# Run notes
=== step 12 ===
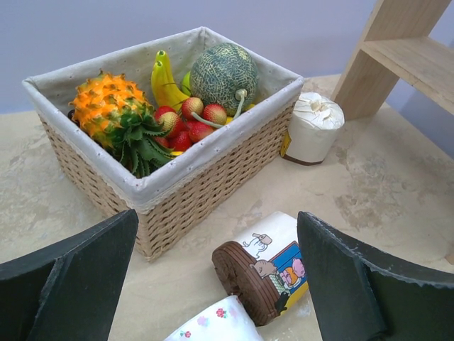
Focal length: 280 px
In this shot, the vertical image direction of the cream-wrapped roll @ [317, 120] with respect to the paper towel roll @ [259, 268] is up.
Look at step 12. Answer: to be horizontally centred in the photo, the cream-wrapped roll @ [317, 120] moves left.
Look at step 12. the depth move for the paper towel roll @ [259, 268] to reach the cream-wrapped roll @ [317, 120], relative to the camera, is farther
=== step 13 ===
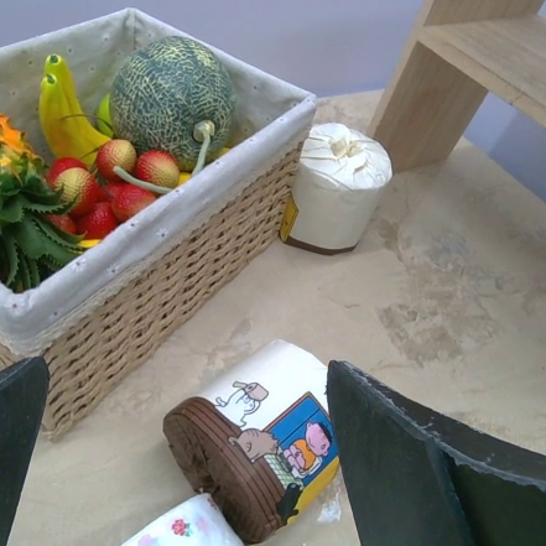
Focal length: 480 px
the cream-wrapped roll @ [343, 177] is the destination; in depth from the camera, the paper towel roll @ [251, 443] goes farther
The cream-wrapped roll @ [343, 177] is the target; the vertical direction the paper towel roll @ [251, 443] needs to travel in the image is up.
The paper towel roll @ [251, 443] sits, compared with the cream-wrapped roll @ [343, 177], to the left in the photo.
